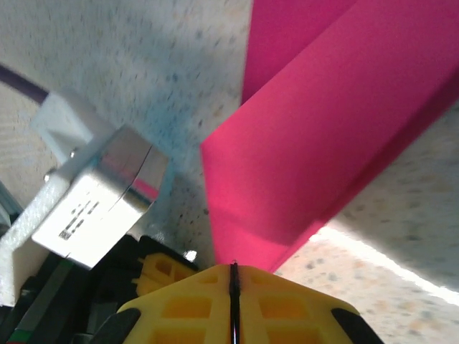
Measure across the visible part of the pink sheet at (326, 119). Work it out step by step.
Physical size ≈ 5.1 cm
Edges: (280, 70), (377, 173)
Apparent size = sqrt((377 - 280)^2 + (173 - 70)^2) = 141 px
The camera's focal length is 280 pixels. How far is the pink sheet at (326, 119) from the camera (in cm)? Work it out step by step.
Depth = focal length * physical size / apparent size = 280 * 5.1 / 141 = 10.1 cm
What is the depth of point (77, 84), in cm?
22.6
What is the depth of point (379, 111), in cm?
8.9
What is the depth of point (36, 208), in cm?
9.2
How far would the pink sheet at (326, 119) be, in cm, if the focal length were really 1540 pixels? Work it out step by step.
Depth = focal length * physical size / apparent size = 1540 * 5.1 / 141 = 55.7 cm
